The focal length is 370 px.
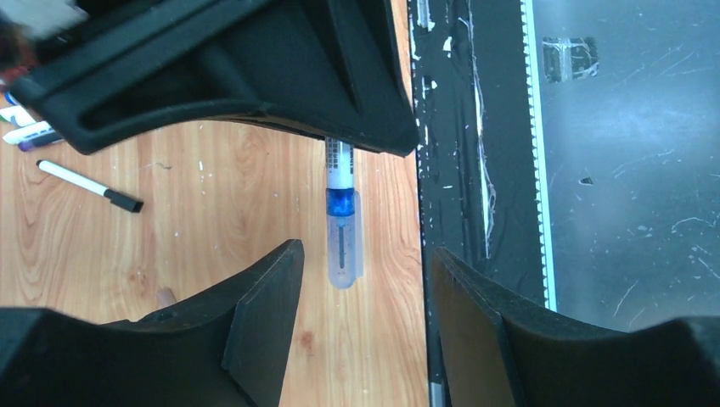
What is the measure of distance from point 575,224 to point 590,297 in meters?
0.074

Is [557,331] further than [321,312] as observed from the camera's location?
No

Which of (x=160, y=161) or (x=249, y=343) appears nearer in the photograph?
(x=249, y=343)

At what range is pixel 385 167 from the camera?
14.29 inches

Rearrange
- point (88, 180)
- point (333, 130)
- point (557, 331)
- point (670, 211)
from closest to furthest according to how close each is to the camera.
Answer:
point (557, 331), point (333, 130), point (88, 180), point (670, 211)

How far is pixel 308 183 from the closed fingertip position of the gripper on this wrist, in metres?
0.221

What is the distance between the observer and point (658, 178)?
1.215 ft

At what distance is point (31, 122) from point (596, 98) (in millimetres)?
551

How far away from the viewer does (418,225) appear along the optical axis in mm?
361

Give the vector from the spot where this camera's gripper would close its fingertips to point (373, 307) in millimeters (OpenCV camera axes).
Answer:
(7, 79, 206)

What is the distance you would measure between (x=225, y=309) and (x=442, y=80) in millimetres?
344

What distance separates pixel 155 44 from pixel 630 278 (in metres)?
0.434

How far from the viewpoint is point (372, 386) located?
351mm

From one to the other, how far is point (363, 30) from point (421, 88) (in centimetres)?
25.5

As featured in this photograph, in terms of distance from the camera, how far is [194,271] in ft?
1.148

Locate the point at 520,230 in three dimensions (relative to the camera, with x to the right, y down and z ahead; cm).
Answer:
(15.2, 2.3, 36.1)

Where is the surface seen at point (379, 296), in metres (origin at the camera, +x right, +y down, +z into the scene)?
(0.012, 0.086, 0.356)

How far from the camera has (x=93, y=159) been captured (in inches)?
13.84

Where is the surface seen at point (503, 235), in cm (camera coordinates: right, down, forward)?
(13.5, 2.8, 36.0)

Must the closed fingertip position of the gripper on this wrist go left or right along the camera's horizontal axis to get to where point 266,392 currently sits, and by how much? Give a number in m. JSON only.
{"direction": "left", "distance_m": 0.027}

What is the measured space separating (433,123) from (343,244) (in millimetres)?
252

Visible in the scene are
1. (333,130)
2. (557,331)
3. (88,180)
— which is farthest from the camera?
(88,180)

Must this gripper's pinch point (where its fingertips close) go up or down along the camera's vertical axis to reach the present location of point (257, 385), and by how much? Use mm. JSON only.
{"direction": "down", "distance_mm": 27}

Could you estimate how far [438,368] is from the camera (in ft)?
1.157

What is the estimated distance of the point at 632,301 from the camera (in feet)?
1.187

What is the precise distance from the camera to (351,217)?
146mm

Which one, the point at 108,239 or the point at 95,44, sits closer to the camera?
the point at 95,44
